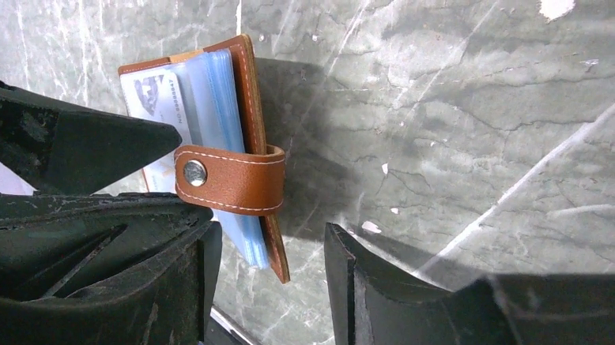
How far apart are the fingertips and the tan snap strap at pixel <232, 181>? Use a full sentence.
The Euclidean distance from the gripper fingertips to the tan snap strap at pixel <232, 181> is 4.0 cm.
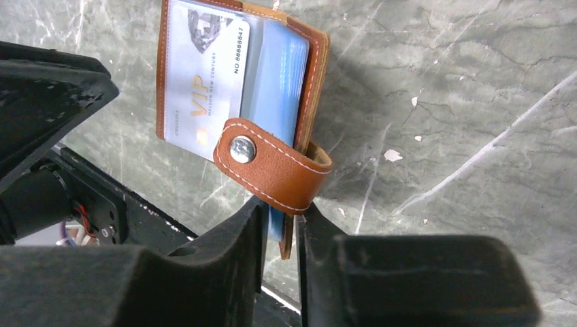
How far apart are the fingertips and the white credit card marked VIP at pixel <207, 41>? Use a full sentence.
The Euclidean distance from the gripper fingertips to the white credit card marked VIP at pixel <207, 41> is 10.0 cm.
